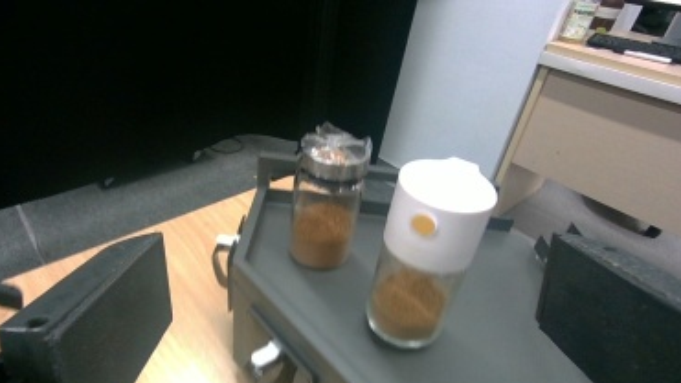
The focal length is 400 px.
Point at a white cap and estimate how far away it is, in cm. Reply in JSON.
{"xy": [445, 198], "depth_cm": 23.2}
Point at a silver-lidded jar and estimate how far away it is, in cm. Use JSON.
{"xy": [334, 160], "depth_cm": 30.6}
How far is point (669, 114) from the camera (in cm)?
113.3
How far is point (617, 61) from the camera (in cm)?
118.1
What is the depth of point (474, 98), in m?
1.560
